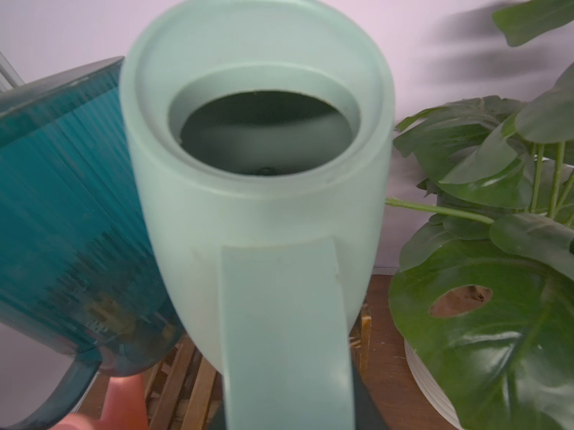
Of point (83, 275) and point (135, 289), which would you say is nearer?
point (83, 275)

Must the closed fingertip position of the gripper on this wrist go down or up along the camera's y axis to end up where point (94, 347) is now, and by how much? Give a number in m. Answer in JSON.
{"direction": "down", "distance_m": 0.031}

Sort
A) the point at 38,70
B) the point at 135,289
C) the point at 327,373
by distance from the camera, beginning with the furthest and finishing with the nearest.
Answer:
the point at 38,70
the point at 135,289
the point at 327,373

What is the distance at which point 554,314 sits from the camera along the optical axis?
0.129 m

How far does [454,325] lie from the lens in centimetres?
14.1

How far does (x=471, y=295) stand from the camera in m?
0.149

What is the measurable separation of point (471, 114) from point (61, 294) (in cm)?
32.4

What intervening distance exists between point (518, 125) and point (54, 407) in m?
0.284

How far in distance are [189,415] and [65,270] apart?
233 millimetres

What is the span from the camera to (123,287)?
0.166 metres

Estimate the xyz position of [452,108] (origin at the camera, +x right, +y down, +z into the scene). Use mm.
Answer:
(156, -94, 229)

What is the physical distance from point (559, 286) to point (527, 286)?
0.59 inches

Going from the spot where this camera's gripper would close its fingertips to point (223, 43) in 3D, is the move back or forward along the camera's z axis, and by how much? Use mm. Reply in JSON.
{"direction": "back", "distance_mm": 24}

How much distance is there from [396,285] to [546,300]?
0.076 metres

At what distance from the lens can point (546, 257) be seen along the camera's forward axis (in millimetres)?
120

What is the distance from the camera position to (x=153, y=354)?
189 millimetres

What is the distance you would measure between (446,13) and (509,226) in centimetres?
23.1

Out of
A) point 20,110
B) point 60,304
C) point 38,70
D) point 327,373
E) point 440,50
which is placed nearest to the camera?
point 327,373

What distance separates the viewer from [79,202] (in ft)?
0.448

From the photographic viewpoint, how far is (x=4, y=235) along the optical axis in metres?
0.113

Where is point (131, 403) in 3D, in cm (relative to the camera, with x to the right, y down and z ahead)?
(-14.2, 16.1, 21.8)

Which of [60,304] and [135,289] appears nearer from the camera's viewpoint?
[60,304]

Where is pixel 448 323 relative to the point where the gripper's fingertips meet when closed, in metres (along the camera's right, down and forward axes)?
(0.095, 0.009, 0.048)

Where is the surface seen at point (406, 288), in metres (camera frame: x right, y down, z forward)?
(0.082, 0.047, 0.165)

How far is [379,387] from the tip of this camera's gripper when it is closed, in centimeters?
38.4

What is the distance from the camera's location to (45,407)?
0.447 ft
